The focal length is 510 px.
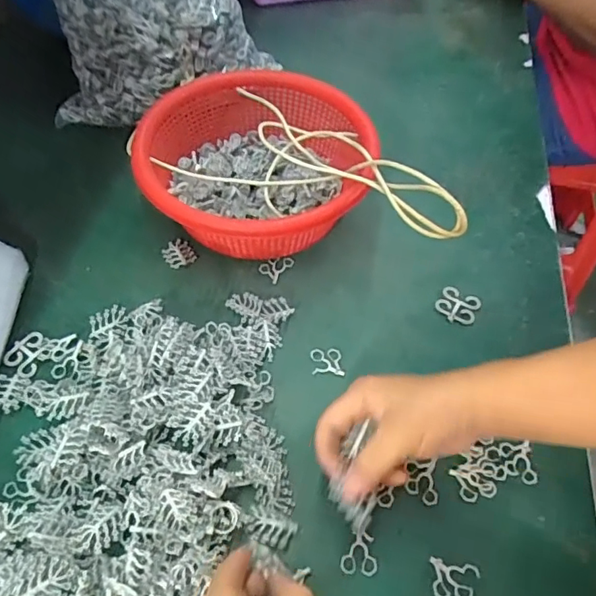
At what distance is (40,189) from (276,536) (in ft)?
1.438

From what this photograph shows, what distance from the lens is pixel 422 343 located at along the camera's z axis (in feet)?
1.517

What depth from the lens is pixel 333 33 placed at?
0.710 m

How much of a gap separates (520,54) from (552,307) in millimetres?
399

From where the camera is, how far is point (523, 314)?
19.00 inches

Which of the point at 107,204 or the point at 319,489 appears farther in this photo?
the point at 107,204

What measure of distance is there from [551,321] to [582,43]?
1.812 ft

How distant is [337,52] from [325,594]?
2.078 feet

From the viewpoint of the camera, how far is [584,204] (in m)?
1.342

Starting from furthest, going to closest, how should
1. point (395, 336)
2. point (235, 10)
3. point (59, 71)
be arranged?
1. point (59, 71)
2. point (235, 10)
3. point (395, 336)

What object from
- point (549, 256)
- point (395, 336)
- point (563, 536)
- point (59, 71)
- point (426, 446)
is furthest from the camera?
point (59, 71)

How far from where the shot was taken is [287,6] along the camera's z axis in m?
0.770

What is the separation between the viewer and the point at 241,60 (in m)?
0.631

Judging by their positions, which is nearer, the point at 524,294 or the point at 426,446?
the point at 426,446

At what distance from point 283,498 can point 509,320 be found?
0.263m

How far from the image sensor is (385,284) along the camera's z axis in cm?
50.3

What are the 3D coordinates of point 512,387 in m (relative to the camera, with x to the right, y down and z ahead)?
(0.134, 0.056, 0.323)

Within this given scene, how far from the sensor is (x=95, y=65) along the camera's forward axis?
1.906ft

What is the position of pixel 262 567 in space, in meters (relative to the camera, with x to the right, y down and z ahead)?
(-0.020, 0.154, 0.294)

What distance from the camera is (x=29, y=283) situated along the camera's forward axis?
494mm

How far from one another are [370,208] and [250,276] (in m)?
0.140

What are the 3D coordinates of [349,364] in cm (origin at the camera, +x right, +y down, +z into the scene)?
(4.5, 5.8, 44.9)

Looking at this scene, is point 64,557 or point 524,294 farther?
point 524,294
